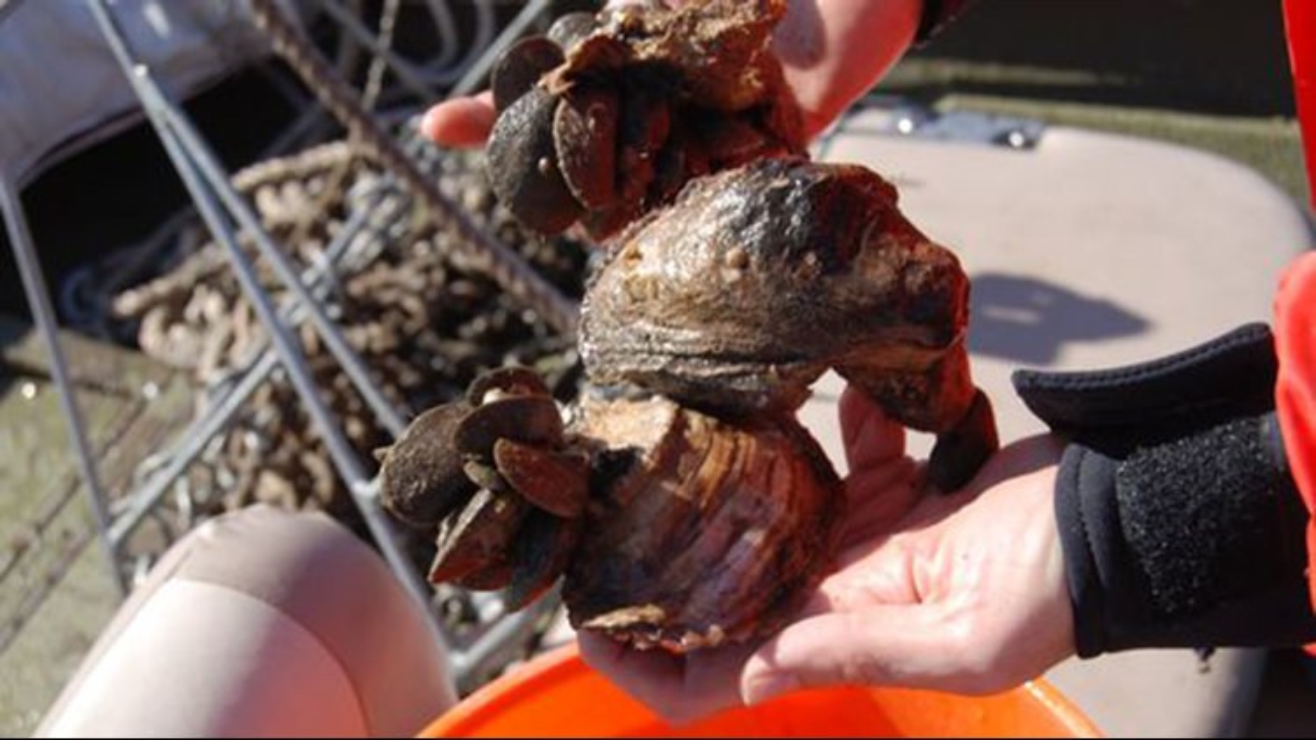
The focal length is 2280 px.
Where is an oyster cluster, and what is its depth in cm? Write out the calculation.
Pixel: (493, 488)
Opposite edges: (471, 388), (520, 609)
Apparent size = sqrt((520 - 471)^2 + (609 - 388)^2) = 226 px
Actual size: about 6.5 cm
Distance from the camera = focal length * actual size / apparent size = 2280 * 6.5 / 226 = 65.6 cm
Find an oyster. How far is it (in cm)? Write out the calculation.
Pixel: (792, 304)
Opposite edges: (606, 265), (964, 346)
Apparent size = sqrt((964 - 606)^2 + (346 - 265)^2) = 367 px
Actual size: about 10.5 cm
Distance from the camera = focal length * actual size / apparent size = 2280 * 10.5 / 367 = 65.2 cm
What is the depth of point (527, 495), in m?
0.647
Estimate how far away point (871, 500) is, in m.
0.749
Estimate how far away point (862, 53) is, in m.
0.819
